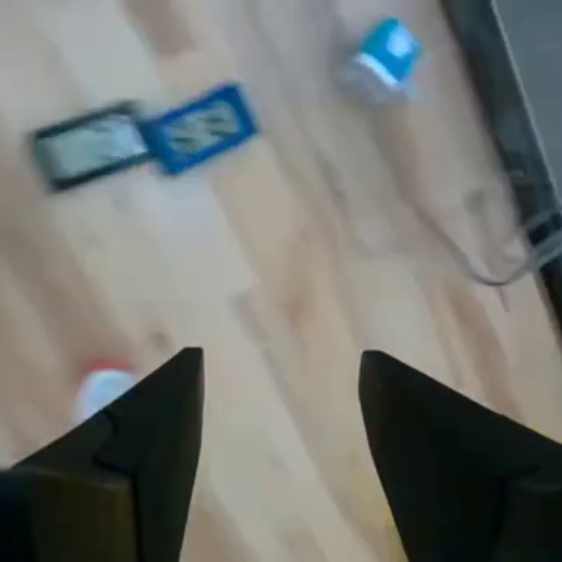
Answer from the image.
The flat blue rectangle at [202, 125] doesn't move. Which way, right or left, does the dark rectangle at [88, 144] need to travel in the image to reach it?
right
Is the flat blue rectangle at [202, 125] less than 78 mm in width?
yes
